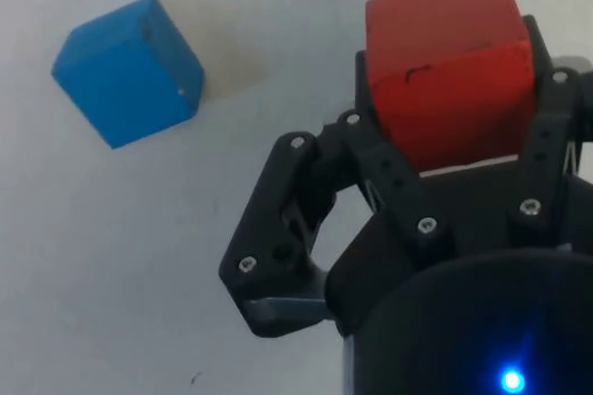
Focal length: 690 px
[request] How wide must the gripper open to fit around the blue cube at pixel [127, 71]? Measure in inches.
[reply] Approx. 2.6 inches
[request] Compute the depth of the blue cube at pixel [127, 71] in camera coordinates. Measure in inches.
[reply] Approx. 13.1 inches
